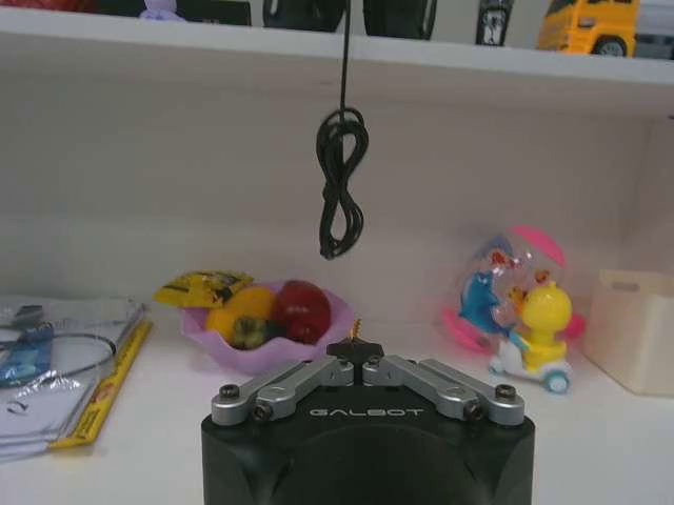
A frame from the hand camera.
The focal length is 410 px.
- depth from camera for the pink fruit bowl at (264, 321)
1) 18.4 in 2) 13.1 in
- 1
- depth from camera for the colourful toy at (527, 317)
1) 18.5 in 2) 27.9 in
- 1
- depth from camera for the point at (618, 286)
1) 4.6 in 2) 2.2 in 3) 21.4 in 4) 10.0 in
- 3
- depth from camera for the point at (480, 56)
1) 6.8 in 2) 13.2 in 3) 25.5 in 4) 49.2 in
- 2
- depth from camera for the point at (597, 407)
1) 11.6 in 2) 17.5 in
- 2
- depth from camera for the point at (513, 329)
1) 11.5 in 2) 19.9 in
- 2
